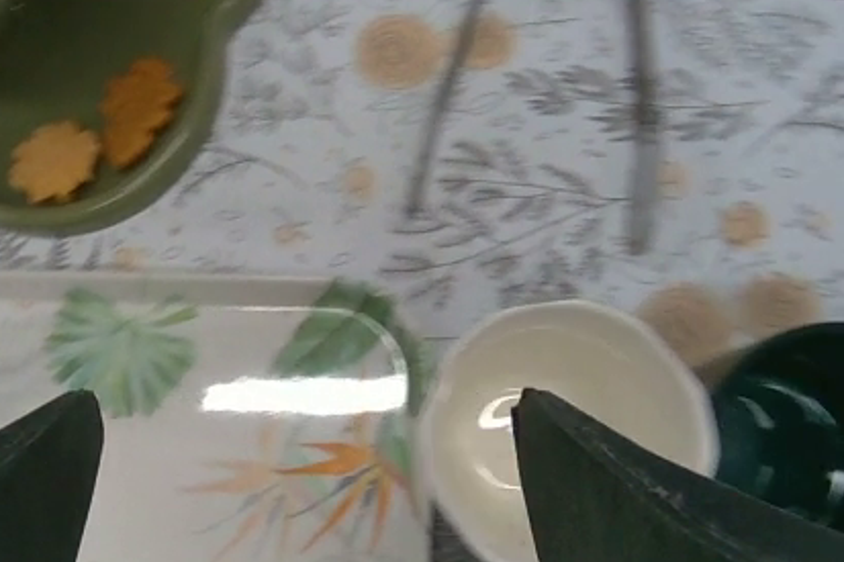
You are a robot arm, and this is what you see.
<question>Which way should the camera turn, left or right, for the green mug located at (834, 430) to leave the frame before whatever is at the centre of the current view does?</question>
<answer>Left.</answer>
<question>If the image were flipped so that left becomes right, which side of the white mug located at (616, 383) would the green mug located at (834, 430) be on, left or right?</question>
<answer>Left.</answer>
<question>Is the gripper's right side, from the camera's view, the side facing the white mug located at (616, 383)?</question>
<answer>Yes.</answer>
